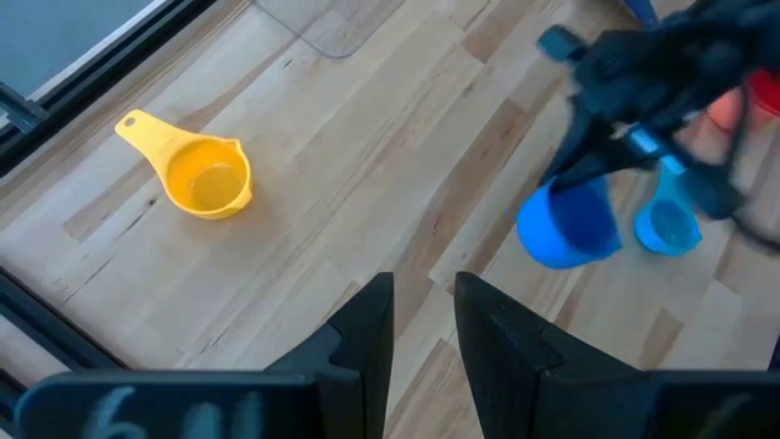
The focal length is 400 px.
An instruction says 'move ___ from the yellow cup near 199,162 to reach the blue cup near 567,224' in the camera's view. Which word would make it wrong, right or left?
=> left
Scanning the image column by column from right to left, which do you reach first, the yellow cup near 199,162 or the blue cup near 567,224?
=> the blue cup
